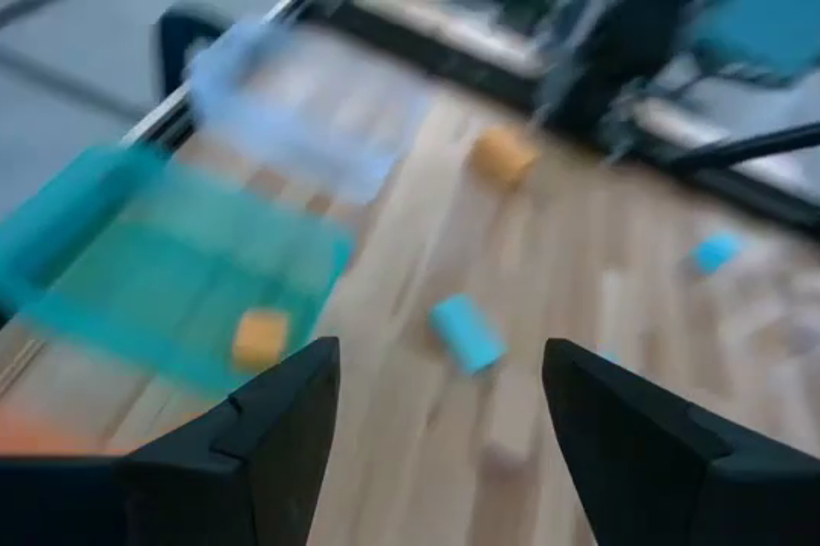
Prompt: Is a right pan the correct fix for the orange block at <258, 338> being off-centre?
(A) no
(B) yes
Response: A

Prompt: Suppose a toss meant for the orange block at <258, 338> hit the teal block at <474, 342> instead. Did it go wide to the left or right of the target, as seen by the camera?
(A) right
(B) left
Response: A

Prompt: Pulling the teal tray at <145, 251> toward the side edge of the photo it's farthest from: right or left?
(A) right
(B) left
Response: A

